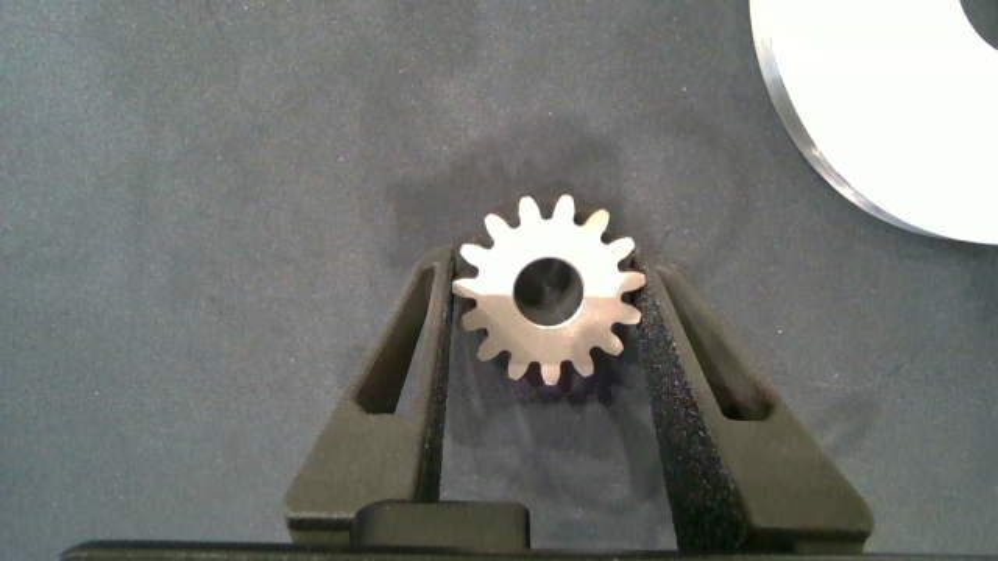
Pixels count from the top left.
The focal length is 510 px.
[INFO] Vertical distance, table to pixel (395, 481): 7.1 cm.
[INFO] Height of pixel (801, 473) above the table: 7.1 cm.
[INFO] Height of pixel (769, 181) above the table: 0.0 cm.
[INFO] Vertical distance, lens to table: 13.3 cm.
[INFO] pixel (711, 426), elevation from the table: 6.4 cm.
